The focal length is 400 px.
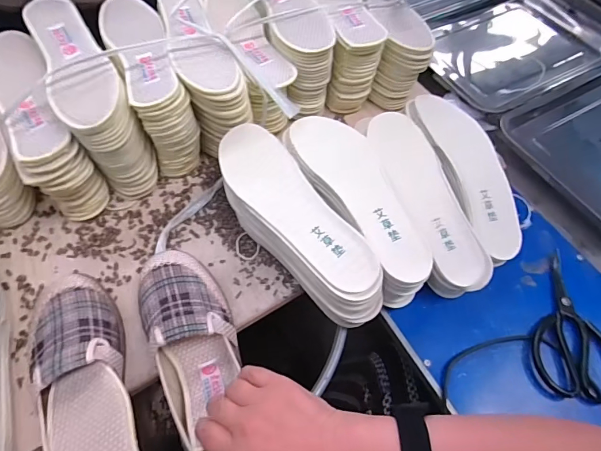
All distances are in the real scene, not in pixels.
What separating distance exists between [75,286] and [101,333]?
0.061 meters

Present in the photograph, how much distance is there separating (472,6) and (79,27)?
0.795 meters

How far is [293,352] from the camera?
1.144 metres

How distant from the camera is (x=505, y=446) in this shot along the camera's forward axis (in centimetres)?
28.2

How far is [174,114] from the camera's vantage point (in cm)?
45.4

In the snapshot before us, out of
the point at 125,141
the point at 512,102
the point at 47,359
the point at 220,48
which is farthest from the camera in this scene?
the point at 512,102

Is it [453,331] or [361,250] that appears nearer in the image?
[361,250]

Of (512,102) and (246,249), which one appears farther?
(512,102)

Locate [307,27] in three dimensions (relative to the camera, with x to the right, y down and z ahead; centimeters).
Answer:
(1.0, -27.4, 55.2)

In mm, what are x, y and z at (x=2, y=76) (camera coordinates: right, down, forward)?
(-359, -179, 480)

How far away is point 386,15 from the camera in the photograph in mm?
599

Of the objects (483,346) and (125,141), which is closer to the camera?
(125,141)

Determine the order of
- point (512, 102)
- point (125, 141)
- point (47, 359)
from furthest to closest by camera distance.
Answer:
point (512, 102) > point (125, 141) > point (47, 359)

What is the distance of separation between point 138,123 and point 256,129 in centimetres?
13.7

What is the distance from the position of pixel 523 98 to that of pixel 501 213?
10.98 inches

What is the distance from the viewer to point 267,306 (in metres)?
0.470

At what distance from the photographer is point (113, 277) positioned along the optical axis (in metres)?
0.475

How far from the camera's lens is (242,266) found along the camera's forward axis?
1.621 ft

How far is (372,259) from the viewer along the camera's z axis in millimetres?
426

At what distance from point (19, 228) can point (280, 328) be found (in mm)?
778

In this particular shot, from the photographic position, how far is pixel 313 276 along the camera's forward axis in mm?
422

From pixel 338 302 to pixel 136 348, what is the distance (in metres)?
0.228

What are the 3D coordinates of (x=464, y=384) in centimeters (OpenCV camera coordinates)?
(19.1, 18.6, 46.7)
